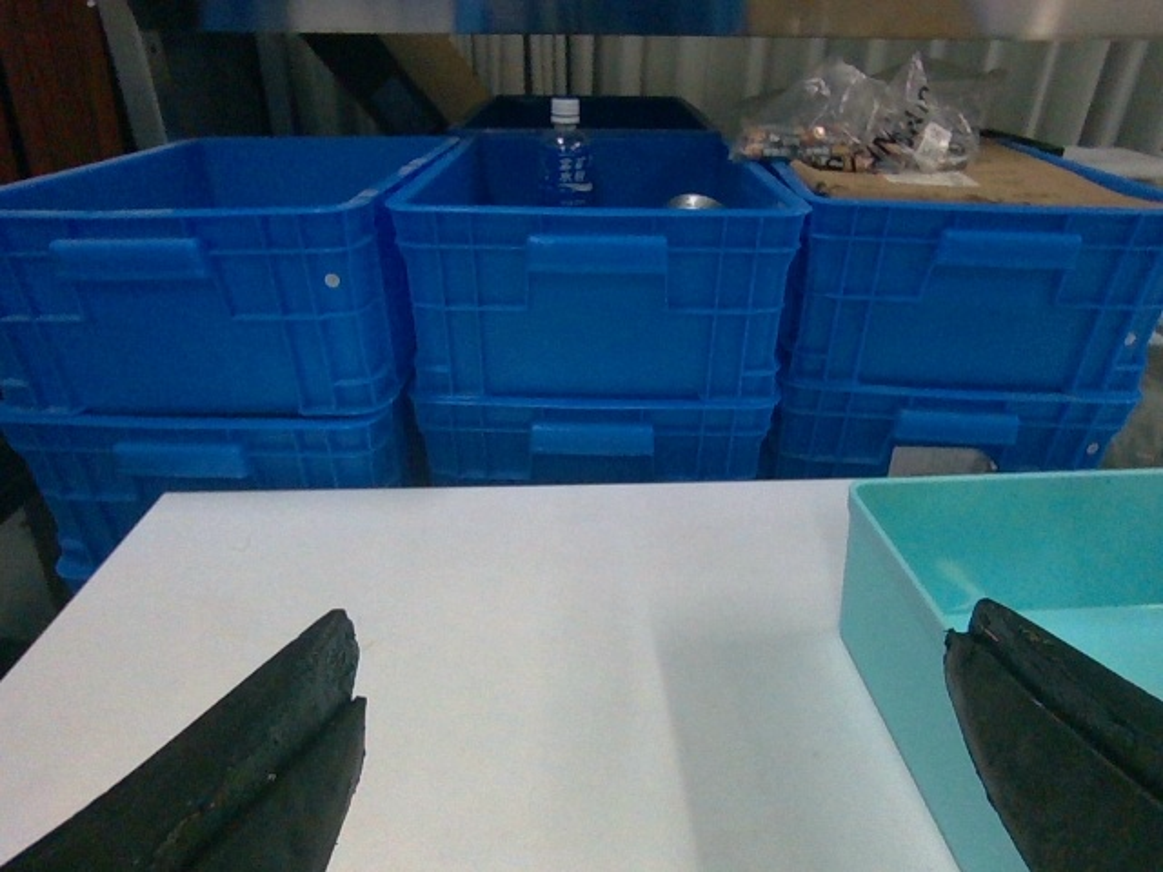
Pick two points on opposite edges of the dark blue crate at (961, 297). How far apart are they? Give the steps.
Physical span ≈ 15.8 cm
Endpoints: (952, 387), (972, 203)
Span in the image = √((972 − 952)² + (387 − 203)²) = 185 px
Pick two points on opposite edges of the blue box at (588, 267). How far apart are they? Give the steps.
Physical span ≈ 28.9 cm
Endpoints: (407, 267), (787, 267)
Span in the image = 787 − 407 = 380 px
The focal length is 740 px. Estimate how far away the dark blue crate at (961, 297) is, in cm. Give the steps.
Distance from the camera = focal length × physical span / span in the image = 740 × 15.8 / 185 = 63.2 cm
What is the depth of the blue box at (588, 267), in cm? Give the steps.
Distance from the camera = focal length × physical span / span in the image = 740 × 28.9 / 380 = 56.3 cm
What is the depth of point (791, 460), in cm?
69.2
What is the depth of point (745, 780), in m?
0.36
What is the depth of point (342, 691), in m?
0.10
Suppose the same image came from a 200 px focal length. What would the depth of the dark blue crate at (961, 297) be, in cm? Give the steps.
Distance from the camera = focal length × physical span / span in the image = 200 × 15.8 / 185 = 17.1 cm
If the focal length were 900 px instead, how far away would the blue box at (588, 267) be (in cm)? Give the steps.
Distance from the camera = focal length × physical span / span in the image = 900 × 28.9 / 380 = 68.4 cm
